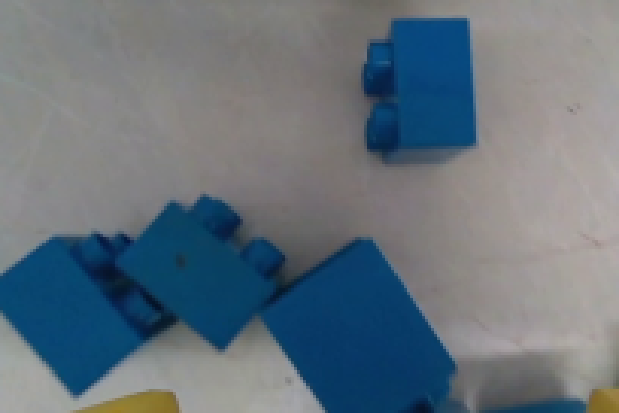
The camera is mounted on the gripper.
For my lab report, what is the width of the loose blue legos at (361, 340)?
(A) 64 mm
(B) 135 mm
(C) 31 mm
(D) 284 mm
(C)
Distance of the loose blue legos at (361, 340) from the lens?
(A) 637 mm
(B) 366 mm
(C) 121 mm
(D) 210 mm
(C)
